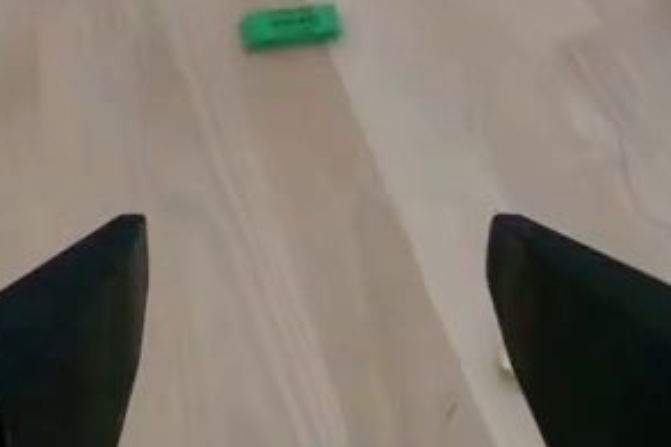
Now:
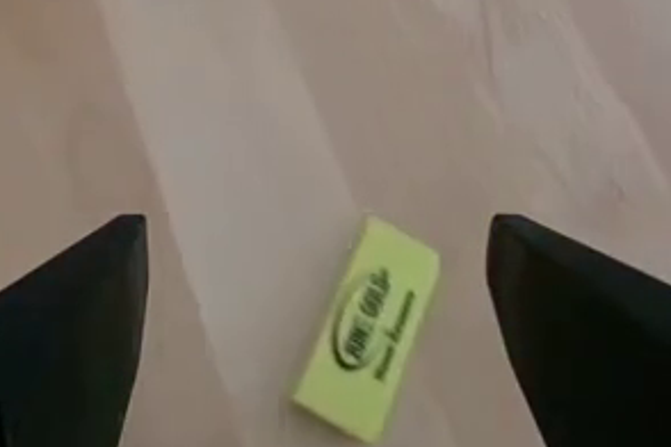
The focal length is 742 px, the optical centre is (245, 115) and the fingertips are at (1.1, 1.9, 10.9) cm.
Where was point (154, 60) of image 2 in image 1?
[404, 178]
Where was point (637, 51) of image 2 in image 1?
out of view
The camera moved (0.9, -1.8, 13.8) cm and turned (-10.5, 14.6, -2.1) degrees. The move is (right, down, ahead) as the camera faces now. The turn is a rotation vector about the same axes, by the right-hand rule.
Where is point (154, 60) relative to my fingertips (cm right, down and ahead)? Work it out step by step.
In image 1: (404, 178)
Lens distortion: small
Corrected for the turn = (404, 178) rotated by (10.5, -14.6, 2.1) degrees = (212, 43)
Parallax in x = 212 − 154 = 58 px
Pixels from centre = 212 − 245 = -33 px
Depth = (focal length × move right − pixels from centre × move ahead) / parallax = (742 × 0.9 − (-33) × 13.8) / 58 = (667.8 − (-455.4)) / 58 = 1123.2 / 58 = 19.4 cm
Right of the camera = (x − centre x) × depth / focal length = (154 − 245) × 19.4 / 742 = -2.4 cm
Down from the camera = (y − centre y) × depth / focal length = (60 − 115) × 19.4 / 742 = -1.4 cm
From the fingertips = (right, down, depth) − fingertips = (-2.4, -1.4, 19.4) − (1.1, 1.9, 10.9) = (-3.5, -3.3, 8.5) cm
Between the fingers? no
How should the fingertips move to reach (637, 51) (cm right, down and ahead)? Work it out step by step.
In image 1: out of view, so can't triangulate
Estimated depth ≈ 22.8 cm
Right of the camera ≈ 12.2 cm
Down from the camera ≈ -2.0 cm
From the fingertips = (right, down, depth) − fingertips = (12.2, -2.0, 22.8) − (1.1, 1.9, 10.9) = (11.1, -3.9, 11.9) cm
Between the fingers? no
